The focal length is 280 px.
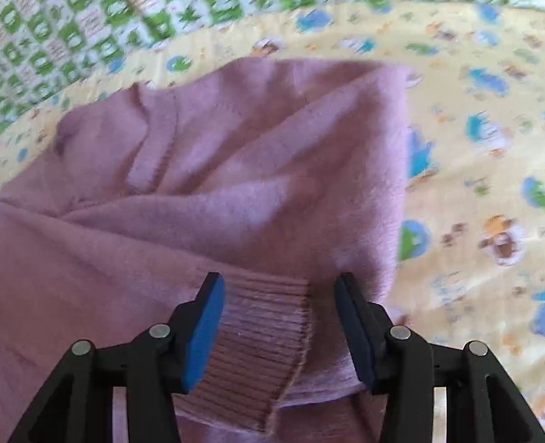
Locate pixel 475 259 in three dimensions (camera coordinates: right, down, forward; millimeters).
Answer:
(109, 22, 120)

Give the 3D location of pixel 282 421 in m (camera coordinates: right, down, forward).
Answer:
(0.004, 0.096, 0.108)

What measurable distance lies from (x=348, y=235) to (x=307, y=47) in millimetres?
179

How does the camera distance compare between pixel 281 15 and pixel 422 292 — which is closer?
pixel 422 292

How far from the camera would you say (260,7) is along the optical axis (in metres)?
0.232

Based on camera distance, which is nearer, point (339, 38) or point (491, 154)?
point (491, 154)

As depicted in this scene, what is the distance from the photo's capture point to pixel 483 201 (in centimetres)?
12.6

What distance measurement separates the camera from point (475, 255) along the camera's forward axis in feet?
0.394

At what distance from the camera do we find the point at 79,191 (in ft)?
0.634

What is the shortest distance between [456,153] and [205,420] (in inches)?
7.58

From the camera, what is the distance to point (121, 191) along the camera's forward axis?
0.182 m

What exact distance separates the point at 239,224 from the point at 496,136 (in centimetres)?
17.1

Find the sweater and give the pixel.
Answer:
(201,190)

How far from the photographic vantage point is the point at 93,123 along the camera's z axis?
0.684ft

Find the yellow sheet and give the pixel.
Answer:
(529, 226)

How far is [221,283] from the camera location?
0.110 meters

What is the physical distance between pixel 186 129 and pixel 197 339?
5.92 inches

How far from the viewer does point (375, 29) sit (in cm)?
19.3

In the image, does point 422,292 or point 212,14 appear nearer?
point 422,292
